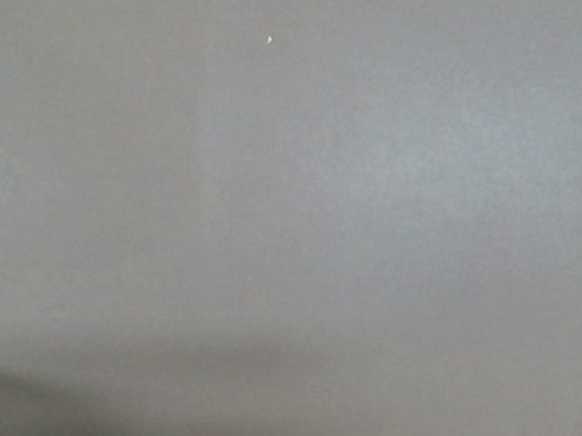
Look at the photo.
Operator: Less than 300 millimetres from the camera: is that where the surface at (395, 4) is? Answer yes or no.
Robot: no
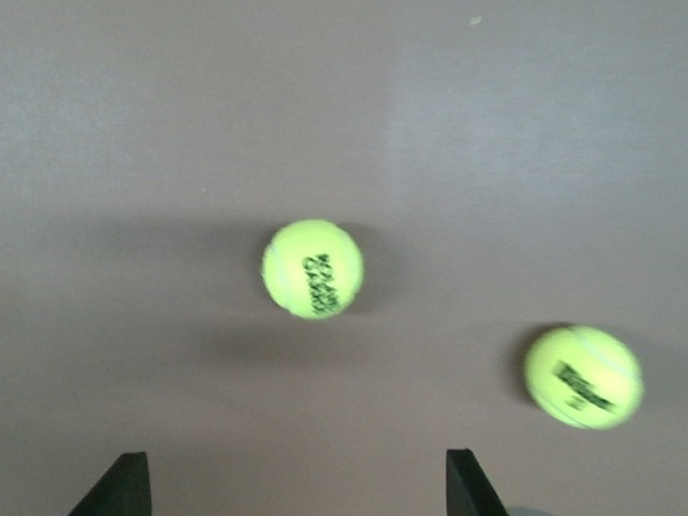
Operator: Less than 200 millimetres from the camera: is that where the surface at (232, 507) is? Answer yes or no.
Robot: no
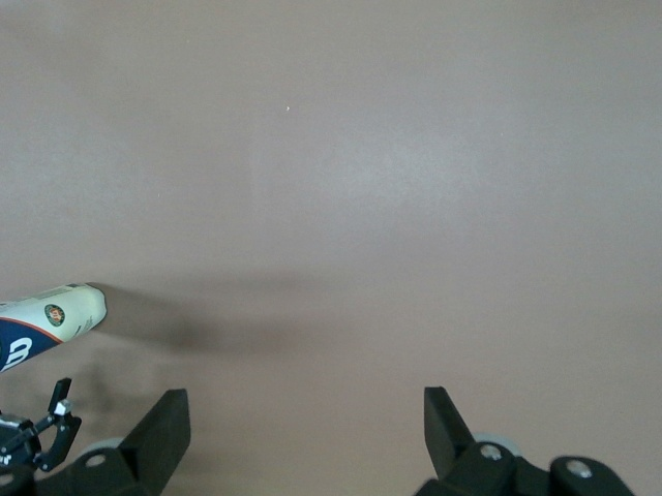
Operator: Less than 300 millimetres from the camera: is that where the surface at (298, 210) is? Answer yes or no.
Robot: no
